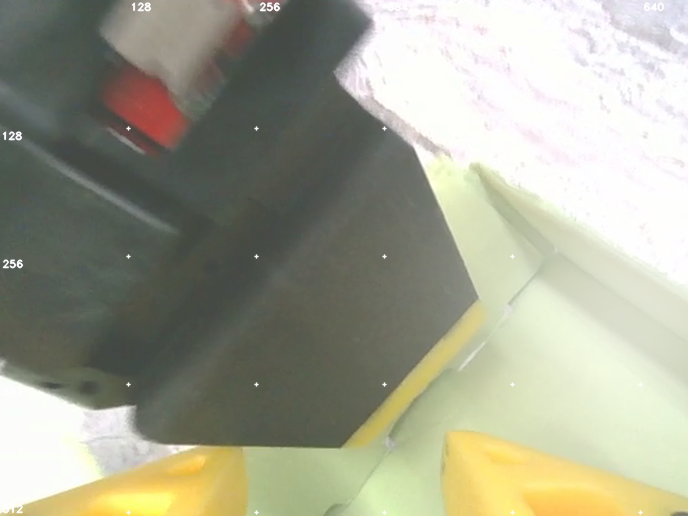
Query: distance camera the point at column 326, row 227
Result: About 7.2 cm.
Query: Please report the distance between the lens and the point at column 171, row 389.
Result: About 7.6 cm.
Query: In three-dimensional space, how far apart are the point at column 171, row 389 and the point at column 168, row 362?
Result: About 0.4 cm.
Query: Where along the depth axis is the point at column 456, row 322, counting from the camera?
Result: About 8.9 cm.
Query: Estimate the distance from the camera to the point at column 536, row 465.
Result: About 7.6 cm.
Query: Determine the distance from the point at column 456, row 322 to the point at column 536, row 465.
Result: About 2.5 cm.
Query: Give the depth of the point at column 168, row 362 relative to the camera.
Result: About 7.8 cm.
